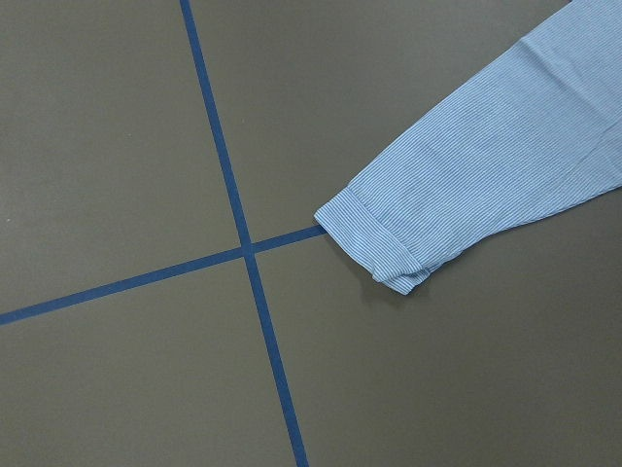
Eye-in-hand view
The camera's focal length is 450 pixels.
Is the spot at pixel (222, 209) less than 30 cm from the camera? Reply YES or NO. NO.
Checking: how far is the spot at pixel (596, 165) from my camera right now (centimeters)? 43.7 cm.
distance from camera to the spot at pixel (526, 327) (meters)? 0.408 m.
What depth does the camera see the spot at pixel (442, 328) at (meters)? 0.410 m.
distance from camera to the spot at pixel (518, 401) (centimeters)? 39.5 cm.
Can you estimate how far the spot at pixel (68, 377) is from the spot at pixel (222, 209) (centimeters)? 20.5 cm.
